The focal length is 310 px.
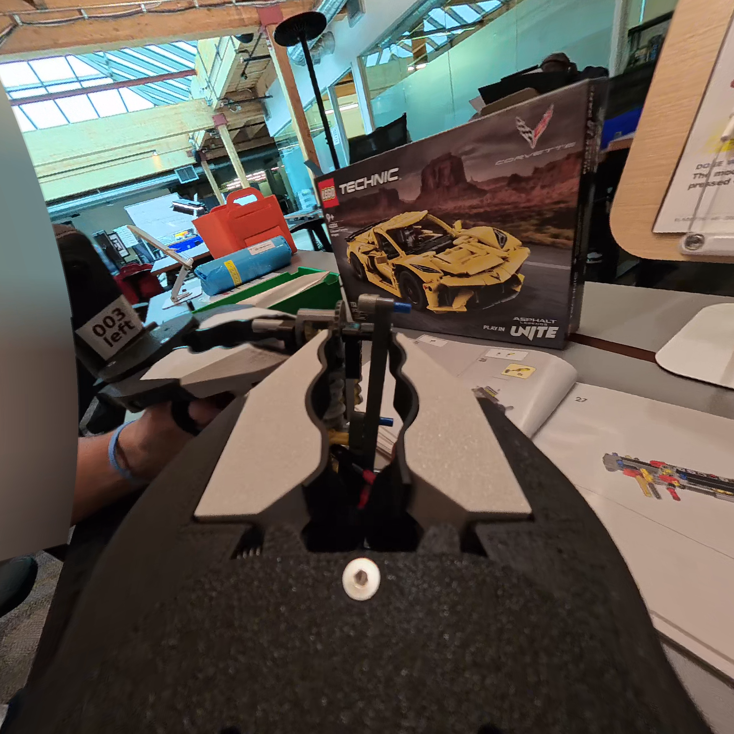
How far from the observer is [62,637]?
0.773ft

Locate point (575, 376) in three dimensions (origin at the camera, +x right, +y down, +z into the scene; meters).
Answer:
(0.220, 0.010, 0.325)

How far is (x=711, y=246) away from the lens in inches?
9.20

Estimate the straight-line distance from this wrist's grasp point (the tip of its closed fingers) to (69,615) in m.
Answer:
0.337

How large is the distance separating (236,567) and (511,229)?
0.401 m

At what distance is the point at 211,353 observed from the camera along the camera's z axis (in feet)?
0.557

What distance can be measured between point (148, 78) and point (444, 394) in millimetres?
7395

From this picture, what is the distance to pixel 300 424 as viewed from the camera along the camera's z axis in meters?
0.084

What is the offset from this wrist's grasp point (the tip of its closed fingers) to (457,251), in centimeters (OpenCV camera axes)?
(12.1, -13.8, 25.4)

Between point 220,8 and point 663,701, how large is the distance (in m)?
6.313

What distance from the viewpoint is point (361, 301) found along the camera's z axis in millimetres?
142

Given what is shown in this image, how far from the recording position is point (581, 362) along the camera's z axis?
361 mm

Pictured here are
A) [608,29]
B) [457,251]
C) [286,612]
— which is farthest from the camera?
[608,29]

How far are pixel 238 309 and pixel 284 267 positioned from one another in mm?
1180

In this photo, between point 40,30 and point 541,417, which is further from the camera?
point 40,30

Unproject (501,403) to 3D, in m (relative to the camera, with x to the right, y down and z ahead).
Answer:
(0.139, 0.038, 0.318)

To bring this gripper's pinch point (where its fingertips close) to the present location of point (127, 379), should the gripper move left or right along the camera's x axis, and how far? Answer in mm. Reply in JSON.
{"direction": "left", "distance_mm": 147}

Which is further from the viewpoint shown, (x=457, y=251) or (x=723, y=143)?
(x=457, y=251)

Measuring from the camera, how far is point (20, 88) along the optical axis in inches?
164.90

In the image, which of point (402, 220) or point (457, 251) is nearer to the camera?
point (457, 251)

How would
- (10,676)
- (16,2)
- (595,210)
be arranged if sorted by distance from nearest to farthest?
(10,676) → (595,210) → (16,2)

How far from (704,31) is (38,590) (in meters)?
2.041

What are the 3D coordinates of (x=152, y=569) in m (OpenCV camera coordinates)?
(-0.038, 0.036, 0.054)

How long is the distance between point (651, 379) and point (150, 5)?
600.7 centimetres

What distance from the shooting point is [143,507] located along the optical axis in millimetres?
64

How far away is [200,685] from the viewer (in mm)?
40

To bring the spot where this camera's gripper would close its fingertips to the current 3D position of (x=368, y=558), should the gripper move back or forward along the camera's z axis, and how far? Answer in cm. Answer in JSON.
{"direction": "back", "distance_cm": 10.0}
